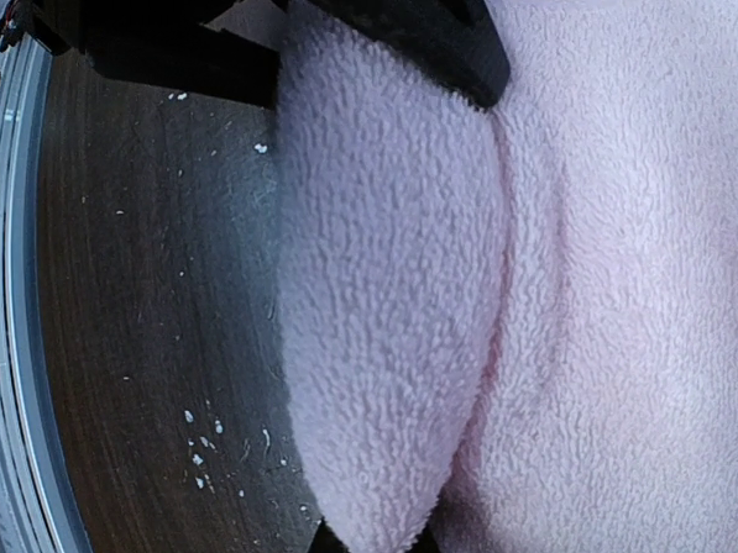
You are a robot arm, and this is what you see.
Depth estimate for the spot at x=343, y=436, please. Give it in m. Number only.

0.06

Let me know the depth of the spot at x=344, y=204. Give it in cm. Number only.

6

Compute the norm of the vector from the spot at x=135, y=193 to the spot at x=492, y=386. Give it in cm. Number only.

14

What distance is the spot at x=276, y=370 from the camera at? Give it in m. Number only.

0.11

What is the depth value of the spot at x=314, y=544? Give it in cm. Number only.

6

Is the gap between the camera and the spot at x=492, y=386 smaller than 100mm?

Yes

